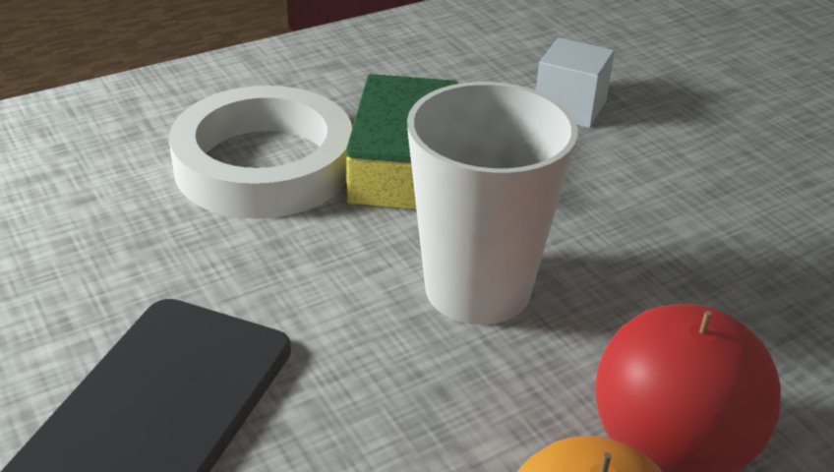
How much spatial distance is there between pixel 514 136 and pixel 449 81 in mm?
126

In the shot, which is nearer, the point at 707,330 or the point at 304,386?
the point at 707,330

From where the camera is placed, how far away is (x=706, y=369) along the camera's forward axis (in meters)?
0.384

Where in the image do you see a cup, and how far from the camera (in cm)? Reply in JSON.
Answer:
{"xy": [483, 206], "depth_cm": 44.0}

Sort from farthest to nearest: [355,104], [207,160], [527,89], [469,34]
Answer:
[469,34]
[355,104]
[207,160]
[527,89]

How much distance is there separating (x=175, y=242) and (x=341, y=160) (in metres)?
0.103

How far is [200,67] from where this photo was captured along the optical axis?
0.690 m

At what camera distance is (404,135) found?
55.9cm

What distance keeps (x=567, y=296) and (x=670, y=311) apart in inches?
4.21

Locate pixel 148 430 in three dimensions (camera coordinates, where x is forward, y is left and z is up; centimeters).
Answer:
(42.6, 11.4, -8.2)

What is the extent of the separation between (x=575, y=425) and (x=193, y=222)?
9.43 inches

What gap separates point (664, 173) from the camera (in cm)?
60.4

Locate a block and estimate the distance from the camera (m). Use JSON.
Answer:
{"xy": [576, 78], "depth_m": 0.625}

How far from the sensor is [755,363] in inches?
15.40

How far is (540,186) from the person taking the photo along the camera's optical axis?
1.439 ft

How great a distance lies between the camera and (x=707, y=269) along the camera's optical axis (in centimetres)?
53.4

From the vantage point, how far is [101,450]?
0.417 metres

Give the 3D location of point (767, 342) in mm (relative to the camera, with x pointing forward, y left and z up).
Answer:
(491, -171, -52)

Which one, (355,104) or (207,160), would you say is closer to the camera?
(207,160)
